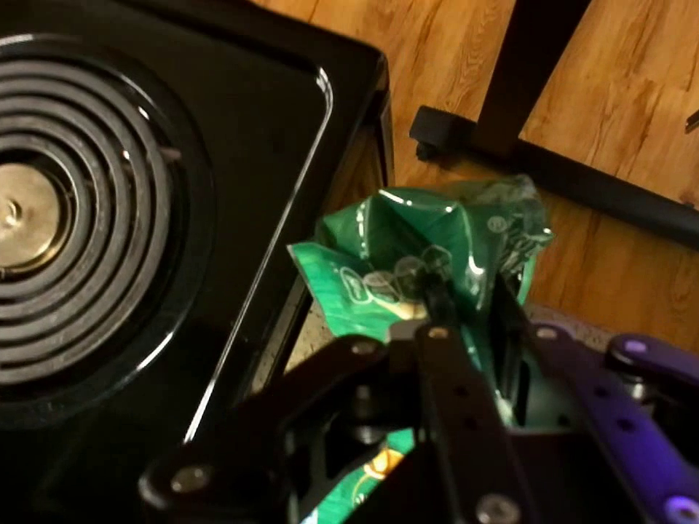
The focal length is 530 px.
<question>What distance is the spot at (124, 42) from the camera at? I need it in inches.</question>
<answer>13.1 inches</answer>
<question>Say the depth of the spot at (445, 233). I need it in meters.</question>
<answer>0.164 meters</answer>
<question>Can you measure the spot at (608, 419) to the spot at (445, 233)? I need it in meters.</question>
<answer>0.084 meters</answer>
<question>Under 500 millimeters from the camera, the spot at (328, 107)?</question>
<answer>Yes</answer>
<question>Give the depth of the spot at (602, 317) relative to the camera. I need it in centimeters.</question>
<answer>112.4 centimeters</answer>
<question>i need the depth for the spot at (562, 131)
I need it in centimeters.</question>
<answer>120.6 centimeters</answer>
